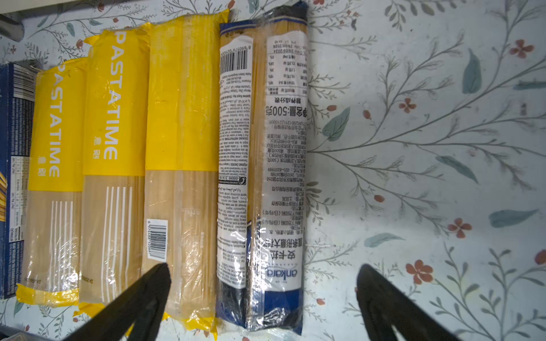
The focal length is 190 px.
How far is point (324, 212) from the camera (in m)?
0.18
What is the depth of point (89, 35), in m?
0.25
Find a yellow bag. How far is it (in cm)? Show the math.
Pixel: (48, 286)
Opposite edges: (46, 304), (58, 66)
Span in pixels = sqrt((58 - 46)^2 + (304 - 66)^2) = 238 px
Actual span: about 26.0 cm
Depth = focal length * actual span / span in pixels = 190 * 26.0 / 238 = 20.8 cm
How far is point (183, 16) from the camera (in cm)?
19.3
